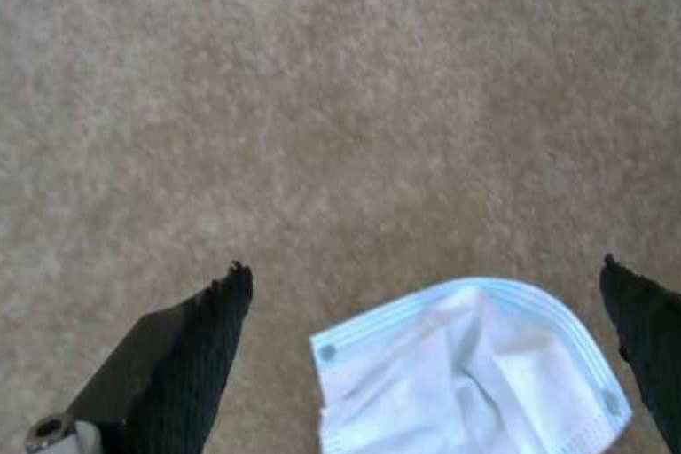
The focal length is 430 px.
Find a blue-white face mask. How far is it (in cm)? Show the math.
Pixel: (472, 395)
Edges: (322, 452), (620, 389)
Span in the image = √((620 − 322)² + (452 − 389)²) = 305 px
True span ≈ 12.2 cm
Depth = focal length × true span / span in the image = 430 × 12.2 / 305 = 17.2 cm
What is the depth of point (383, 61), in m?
0.26
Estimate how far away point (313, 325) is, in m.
0.22
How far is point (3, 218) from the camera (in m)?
0.24
